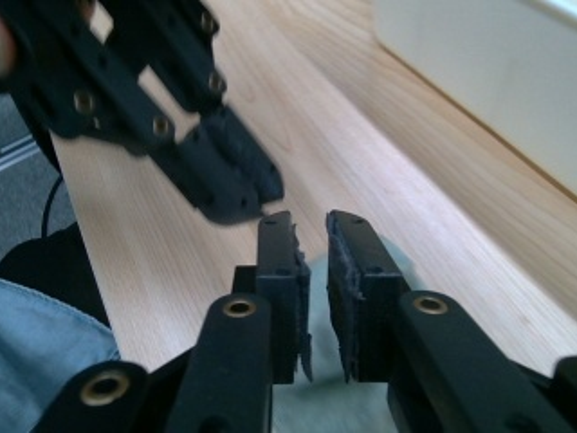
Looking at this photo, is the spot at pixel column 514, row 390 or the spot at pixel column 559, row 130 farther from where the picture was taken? the spot at pixel column 559, row 130
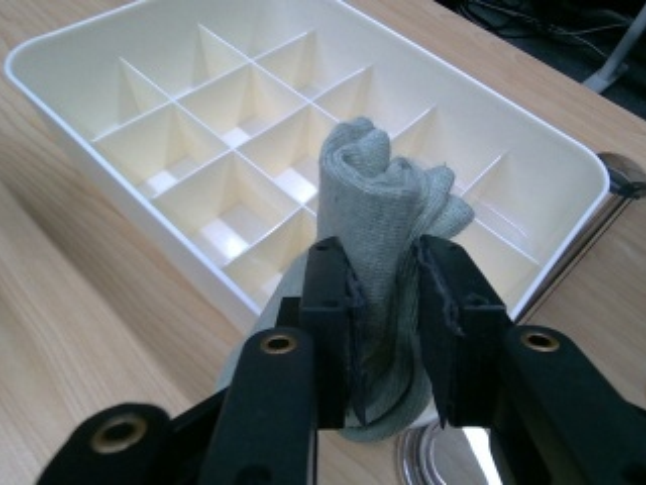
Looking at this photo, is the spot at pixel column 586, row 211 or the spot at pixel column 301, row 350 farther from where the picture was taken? the spot at pixel column 586, row 211
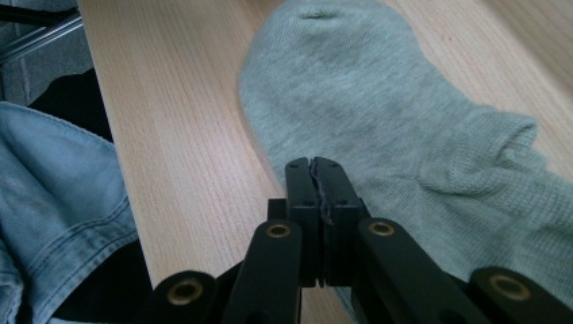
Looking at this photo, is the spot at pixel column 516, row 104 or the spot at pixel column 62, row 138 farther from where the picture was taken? the spot at pixel column 62, row 138
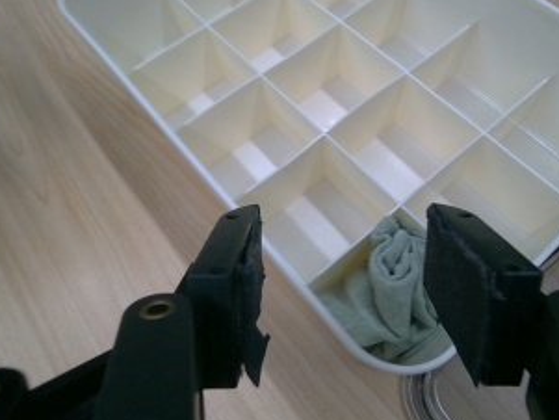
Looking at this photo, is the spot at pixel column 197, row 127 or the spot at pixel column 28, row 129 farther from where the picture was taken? the spot at pixel column 28, row 129
